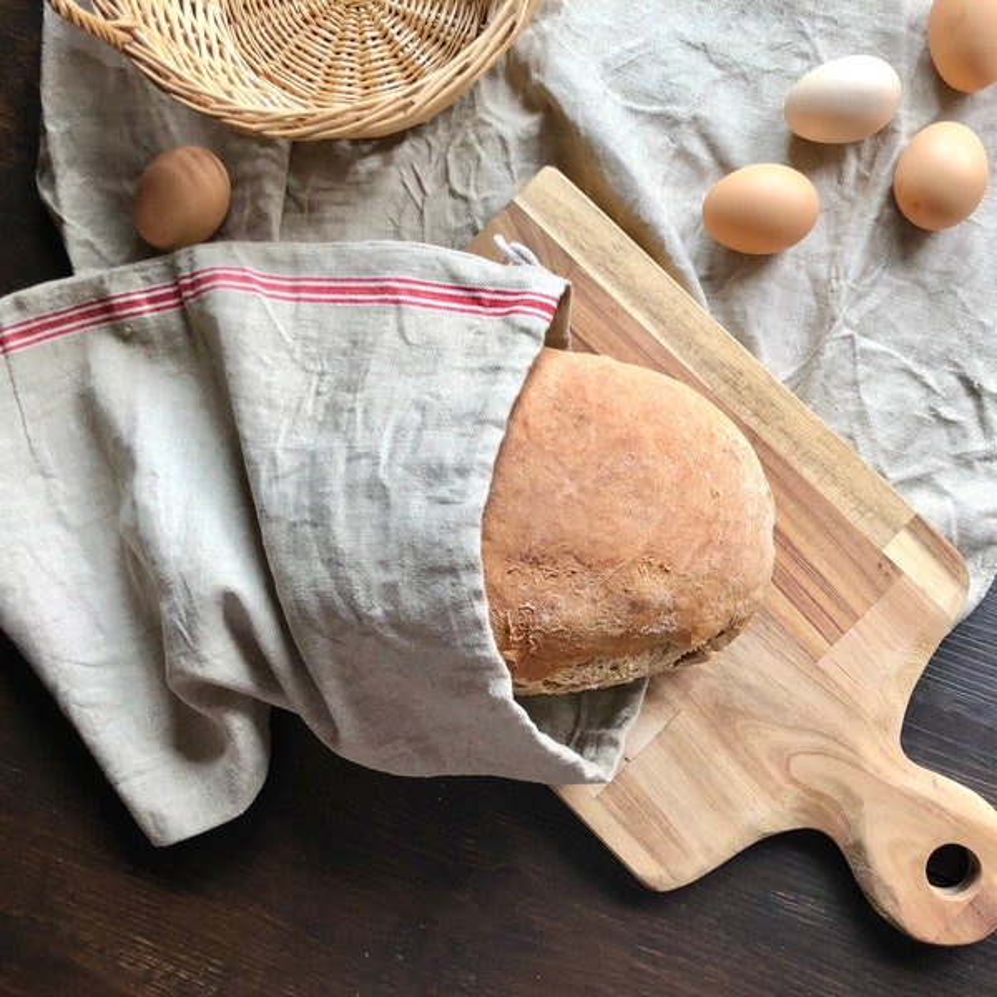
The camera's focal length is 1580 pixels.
> I need the actual distance from the egg shell at (761, 208) to the white egg at (844, 100), not the on-screen one. I need it in m. Answer in a sentence.
I get 0.066m.
> Which is farther from the spot the photo was taken from, the point at (623, 102) or the loaf of bread? Answer in a sentence.
I think the point at (623, 102).
> Which is further off, the point at (454, 424) or the point at (921, 0)? Answer in a sentence.
The point at (921, 0) is more distant.
> How far from the camera would you say the white egg at (844, 100) is? I need it in m. Tell me briefly.
Around 0.756m.
